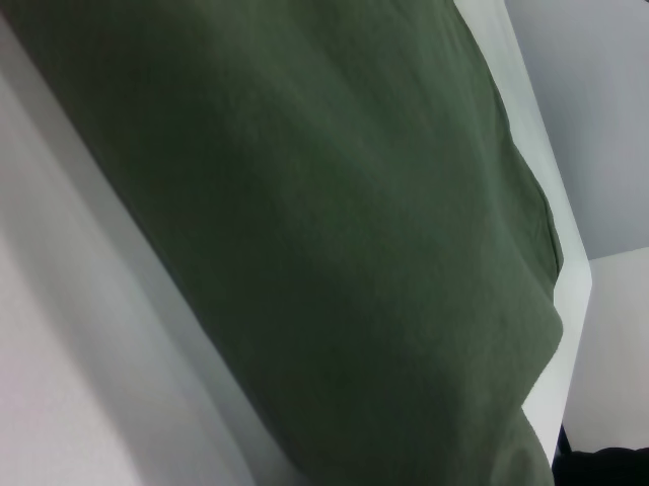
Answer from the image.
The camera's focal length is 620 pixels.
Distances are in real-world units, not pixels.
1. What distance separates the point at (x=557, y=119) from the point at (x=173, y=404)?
~67.4 centimetres
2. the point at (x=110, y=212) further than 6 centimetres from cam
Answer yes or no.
yes
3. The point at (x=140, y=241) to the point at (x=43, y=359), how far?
~3.8 centimetres
